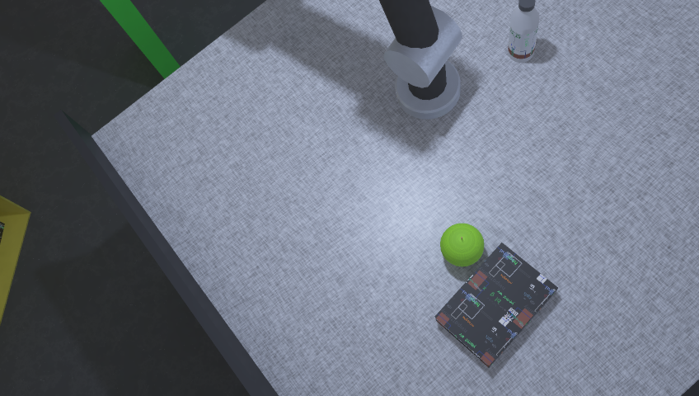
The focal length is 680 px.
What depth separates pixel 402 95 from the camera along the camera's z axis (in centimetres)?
140.8

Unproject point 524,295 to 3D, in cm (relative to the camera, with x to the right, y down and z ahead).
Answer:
(31.6, 17.6, 123.1)

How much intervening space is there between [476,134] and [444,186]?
131 millimetres

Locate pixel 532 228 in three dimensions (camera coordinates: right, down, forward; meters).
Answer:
(0.349, 0.058, 1.303)

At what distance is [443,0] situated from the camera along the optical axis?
4.964ft

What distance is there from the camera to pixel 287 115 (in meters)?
1.478

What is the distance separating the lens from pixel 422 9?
116.1 centimetres

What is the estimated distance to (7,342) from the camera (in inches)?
84.60

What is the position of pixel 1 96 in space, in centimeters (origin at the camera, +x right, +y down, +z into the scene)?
(-127.5, -37.3, 249.3)

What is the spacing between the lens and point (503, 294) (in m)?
1.237

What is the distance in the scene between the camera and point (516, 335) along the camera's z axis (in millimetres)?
1210

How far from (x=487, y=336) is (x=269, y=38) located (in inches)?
32.25

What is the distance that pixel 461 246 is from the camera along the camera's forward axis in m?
1.238

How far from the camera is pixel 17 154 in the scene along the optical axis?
239.1 centimetres

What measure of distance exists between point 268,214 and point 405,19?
19.40 inches

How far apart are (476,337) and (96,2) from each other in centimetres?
205.0

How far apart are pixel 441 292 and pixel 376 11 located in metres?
0.654

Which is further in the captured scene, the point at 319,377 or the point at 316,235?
the point at 316,235

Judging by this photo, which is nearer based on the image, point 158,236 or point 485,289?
point 485,289

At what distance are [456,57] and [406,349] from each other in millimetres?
625
